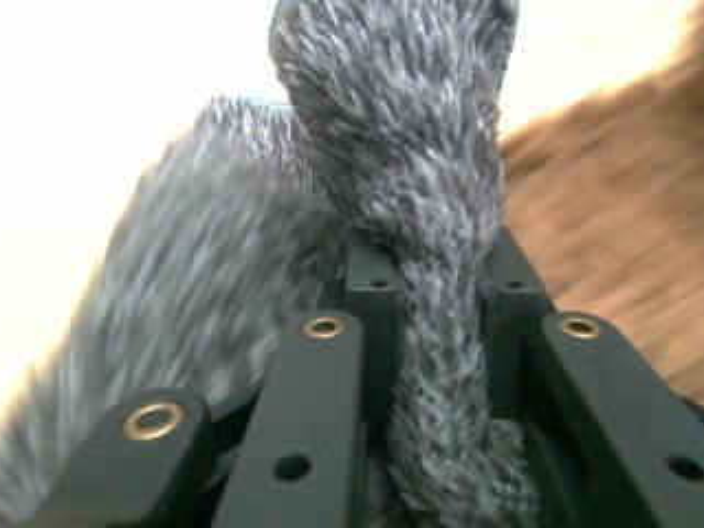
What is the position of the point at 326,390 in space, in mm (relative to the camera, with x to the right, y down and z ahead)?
(-3, 16, 61)

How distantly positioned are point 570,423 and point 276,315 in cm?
6.8

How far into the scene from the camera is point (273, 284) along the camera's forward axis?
11.2 centimetres

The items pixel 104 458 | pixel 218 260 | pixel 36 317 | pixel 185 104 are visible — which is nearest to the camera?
pixel 104 458

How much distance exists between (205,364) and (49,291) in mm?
113

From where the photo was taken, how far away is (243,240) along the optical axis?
4.57 inches

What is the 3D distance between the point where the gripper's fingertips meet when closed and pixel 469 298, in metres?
0.028

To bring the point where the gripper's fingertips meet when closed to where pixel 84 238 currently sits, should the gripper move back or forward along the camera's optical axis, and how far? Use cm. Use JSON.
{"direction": "forward", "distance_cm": 9.0}

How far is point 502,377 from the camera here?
0.262 ft

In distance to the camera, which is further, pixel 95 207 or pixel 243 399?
pixel 95 207

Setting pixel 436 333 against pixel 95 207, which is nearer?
pixel 436 333

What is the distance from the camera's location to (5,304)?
0.181 metres

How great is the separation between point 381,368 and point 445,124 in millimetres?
45

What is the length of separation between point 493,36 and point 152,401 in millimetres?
84

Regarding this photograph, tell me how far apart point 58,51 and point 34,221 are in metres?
0.106

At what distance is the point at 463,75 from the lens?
0.279 ft

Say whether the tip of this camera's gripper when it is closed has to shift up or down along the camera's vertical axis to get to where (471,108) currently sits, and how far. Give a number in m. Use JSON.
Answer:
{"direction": "up", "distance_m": 0.024}

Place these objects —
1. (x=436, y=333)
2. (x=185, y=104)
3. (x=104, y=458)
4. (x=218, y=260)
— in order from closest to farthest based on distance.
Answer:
1. (x=104, y=458)
2. (x=436, y=333)
3. (x=218, y=260)
4. (x=185, y=104)

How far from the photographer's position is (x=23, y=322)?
0.587 ft

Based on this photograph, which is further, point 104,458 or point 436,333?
point 436,333

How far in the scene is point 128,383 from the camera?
104mm

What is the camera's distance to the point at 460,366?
0.078 meters

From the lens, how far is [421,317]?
0.081 metres

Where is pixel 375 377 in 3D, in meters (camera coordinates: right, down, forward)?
(0.004, 0.019, 0.081)

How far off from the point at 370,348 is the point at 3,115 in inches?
9.06

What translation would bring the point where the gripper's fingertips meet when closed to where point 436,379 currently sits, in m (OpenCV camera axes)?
(-0.001, 0.024, -0.029)

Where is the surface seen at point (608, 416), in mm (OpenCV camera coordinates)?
(30, 18, 53)
